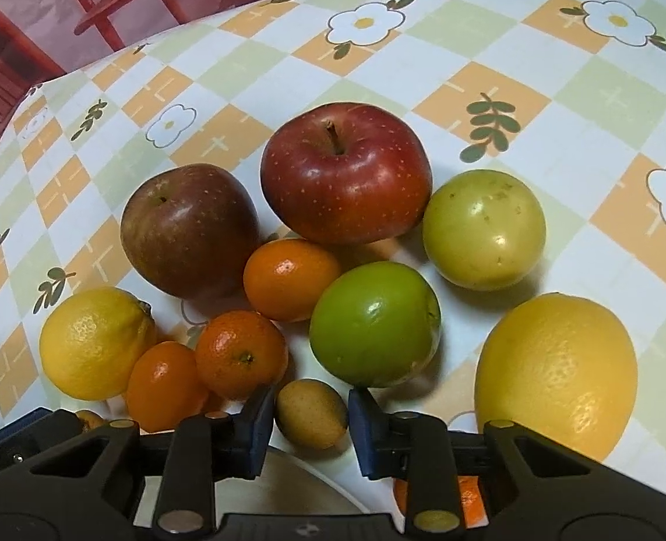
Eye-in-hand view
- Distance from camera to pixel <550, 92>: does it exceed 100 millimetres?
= yes
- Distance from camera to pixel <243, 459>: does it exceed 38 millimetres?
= yes
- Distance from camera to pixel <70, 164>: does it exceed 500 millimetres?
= no
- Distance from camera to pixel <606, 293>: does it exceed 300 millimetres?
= no
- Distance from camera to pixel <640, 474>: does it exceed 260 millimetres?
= no
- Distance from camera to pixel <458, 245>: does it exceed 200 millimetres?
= no
